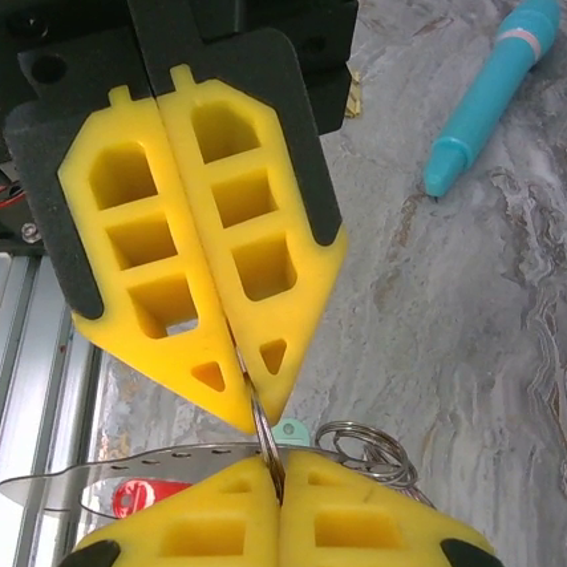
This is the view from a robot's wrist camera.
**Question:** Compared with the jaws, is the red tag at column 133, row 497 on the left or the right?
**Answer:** left

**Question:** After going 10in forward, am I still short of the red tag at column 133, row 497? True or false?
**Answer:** false

